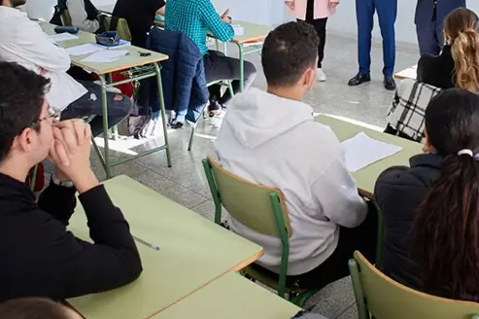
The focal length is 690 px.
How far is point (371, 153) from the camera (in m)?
2.885
